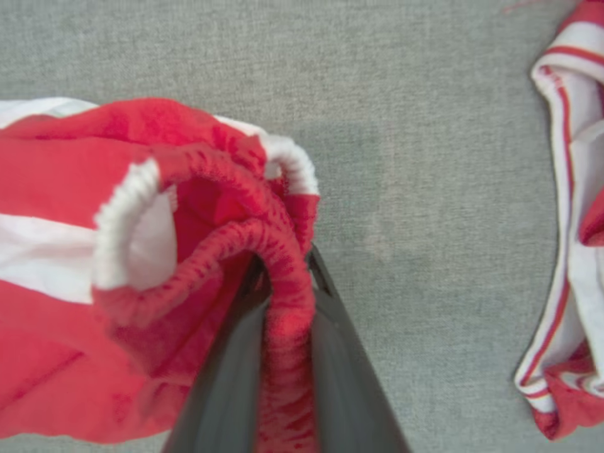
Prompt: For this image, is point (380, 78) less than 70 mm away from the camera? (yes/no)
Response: no

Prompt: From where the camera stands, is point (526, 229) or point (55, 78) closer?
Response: Depth-wise, of point (526, 229) and point (55, 78), the nearer is point (55, 78).

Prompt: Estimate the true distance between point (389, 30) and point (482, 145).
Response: Measured in 3D, the distance from point (389, 30) to point (482, 145) is 58 mm.

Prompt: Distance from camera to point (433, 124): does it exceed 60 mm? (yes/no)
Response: yes

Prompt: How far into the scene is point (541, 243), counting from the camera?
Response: The distance between the lens and point (541, 243) is 140 mm.

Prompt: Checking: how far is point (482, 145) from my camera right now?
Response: In this image, the depth of point (482, 145) is roughly 130 mm.

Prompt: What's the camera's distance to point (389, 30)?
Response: Point (389, 30) sits 120 mm from the camera.

